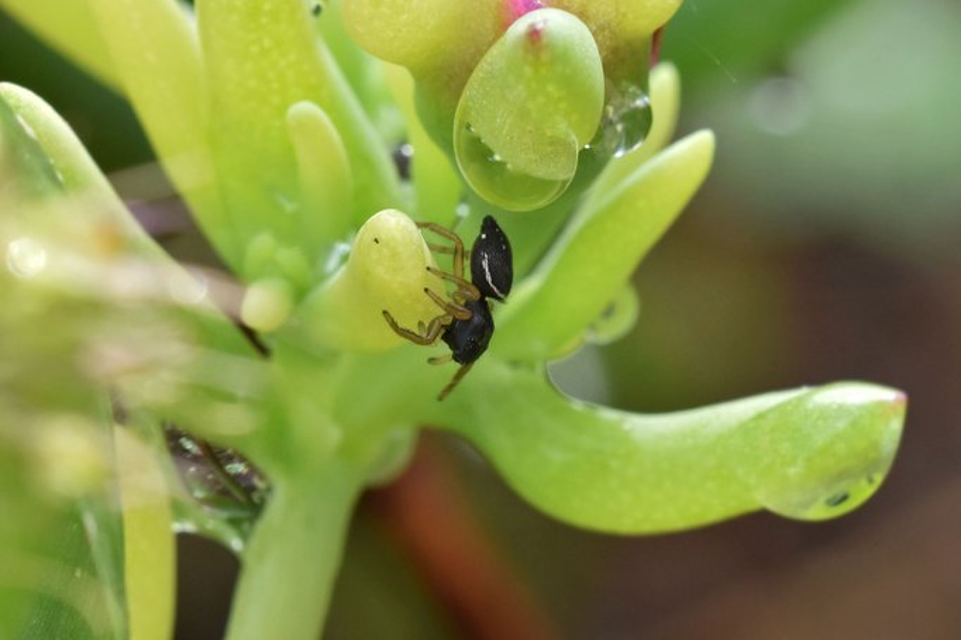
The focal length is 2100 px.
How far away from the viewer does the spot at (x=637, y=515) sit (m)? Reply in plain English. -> The picture puts the spot at (x=637, y=515) at a depth of 0.068 m.
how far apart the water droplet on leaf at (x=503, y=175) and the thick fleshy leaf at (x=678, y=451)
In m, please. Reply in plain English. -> The water droplet on leaf at (x=503, y=175) and the thick fleshy leaf at (x=678, y=451) are 0.014 m apart.
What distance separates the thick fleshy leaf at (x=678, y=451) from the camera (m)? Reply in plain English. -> Looking through the camera, the thick fleshy leaf at (x=678, y=451) is about 0.067 m away.
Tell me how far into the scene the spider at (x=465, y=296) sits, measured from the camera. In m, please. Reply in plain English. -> The spider at (x=465, y=296) has a depth from the camera of 0.060 m.
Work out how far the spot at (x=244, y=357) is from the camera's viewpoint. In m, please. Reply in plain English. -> From where the picture was taken, the spot at (x=244, y=357) is about 0.068 m away.
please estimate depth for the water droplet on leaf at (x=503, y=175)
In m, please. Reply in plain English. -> Measured from the camera, the water droplet on leaf at (x=503, y=175) is 0.058 m away.
